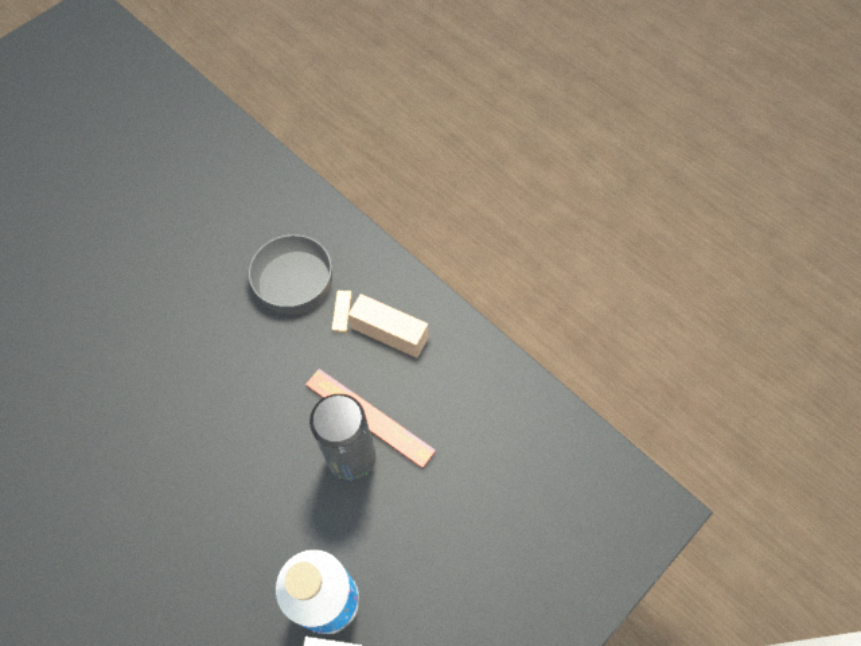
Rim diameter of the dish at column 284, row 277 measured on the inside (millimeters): 95
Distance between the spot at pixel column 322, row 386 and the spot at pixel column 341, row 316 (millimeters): 89
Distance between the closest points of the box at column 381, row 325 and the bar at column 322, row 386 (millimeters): 64
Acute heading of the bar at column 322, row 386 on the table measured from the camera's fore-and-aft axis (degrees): 52
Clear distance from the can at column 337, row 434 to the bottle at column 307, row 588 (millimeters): 90
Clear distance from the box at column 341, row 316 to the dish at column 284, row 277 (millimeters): 9
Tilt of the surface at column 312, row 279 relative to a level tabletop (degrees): 0
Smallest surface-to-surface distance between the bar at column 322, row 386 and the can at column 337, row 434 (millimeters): 9
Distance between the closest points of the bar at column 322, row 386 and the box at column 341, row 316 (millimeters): 51
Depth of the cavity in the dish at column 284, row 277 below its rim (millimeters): 30
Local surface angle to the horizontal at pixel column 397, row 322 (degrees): 0
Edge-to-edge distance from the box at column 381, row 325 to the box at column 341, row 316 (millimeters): 5
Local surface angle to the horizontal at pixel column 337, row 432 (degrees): 0
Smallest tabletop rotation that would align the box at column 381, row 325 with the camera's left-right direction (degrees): 26
